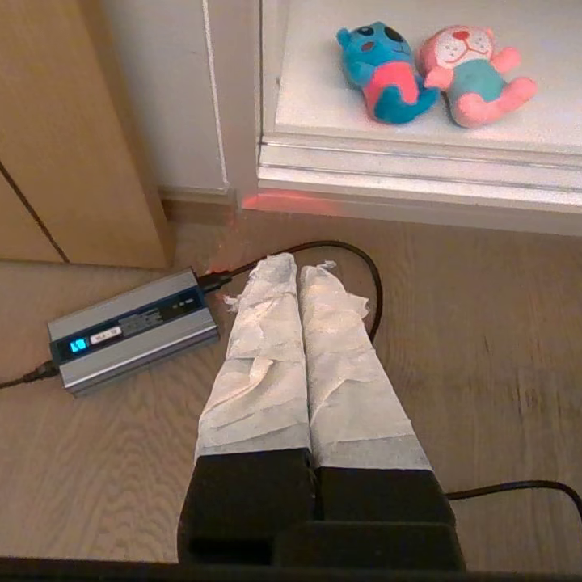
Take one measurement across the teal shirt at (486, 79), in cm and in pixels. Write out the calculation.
Actual size: about 7.3 cm
Edges: (454, 79), (505, 80)
Size in pixels = sqrt((505 - 454)^2 + (80 - 79)^2) = 51 px
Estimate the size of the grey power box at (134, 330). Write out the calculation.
Actual size: about 21.7 cm
Edges: (55, 362), (204, 303)
Size in pixels = sqrt((204 - 55)^2 + (362 - 303)^2) = 160 px
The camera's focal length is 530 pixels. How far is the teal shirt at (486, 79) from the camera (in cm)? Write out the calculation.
Depth = focal length * actual size / size in pixels = 530 * 7.3 / 51 = 75.9 cm
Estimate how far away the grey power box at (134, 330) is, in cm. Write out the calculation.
Depth = focal length * actual size / size in pixels = 530 * 21.7 / 160 = 71.9 cm
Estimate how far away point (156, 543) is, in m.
0.66
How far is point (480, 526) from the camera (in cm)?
65.2
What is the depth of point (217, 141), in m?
0.72
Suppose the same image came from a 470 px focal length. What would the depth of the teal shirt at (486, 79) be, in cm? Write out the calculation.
Depth = focal length * actual size / size in pixels = 470 * 7.3 / 51 = 67.3 cm
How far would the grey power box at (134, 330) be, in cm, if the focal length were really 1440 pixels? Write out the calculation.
Depth = focal length * actual size / size in pixels = 1440 * 21.7 / 160 = 195.3 cm
